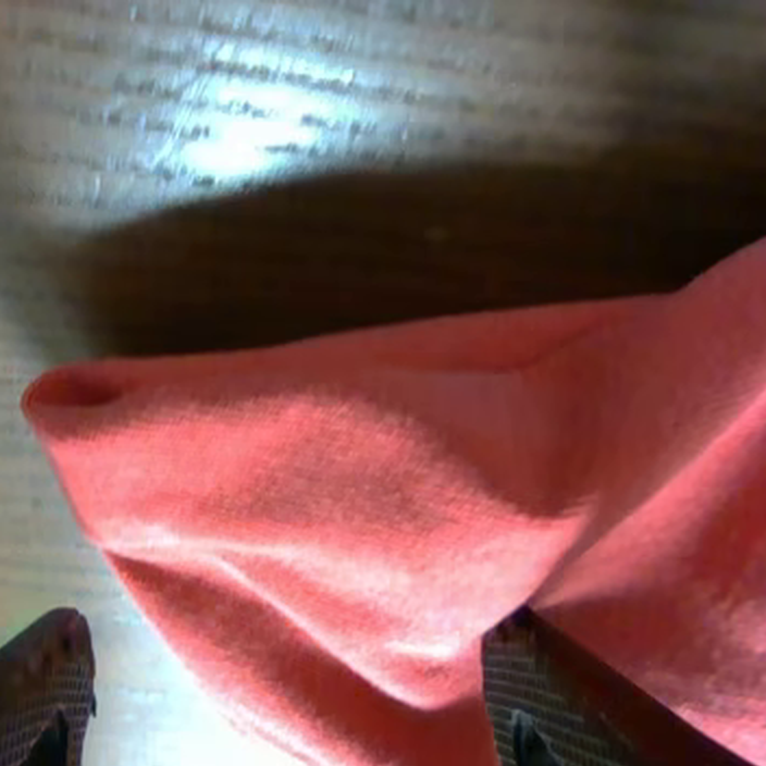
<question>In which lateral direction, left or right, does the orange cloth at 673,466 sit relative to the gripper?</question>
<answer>right</answer>
